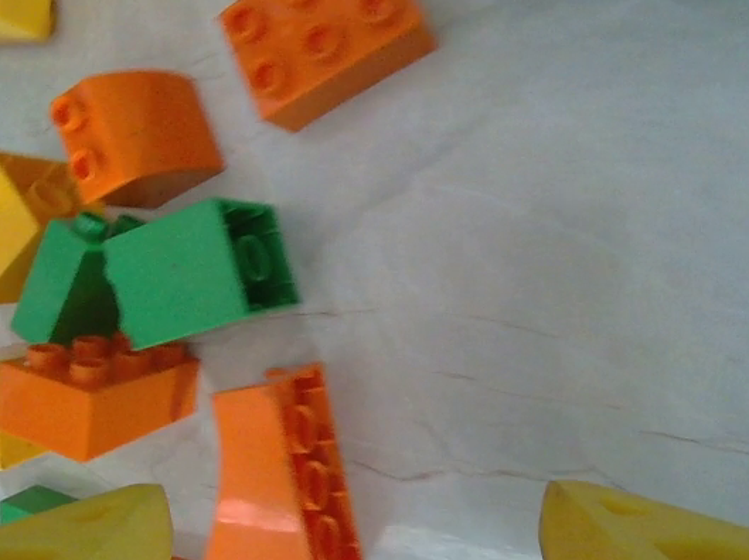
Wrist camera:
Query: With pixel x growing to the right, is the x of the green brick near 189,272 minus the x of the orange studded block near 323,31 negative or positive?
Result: negative
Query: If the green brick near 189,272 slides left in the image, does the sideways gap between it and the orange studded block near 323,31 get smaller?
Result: no
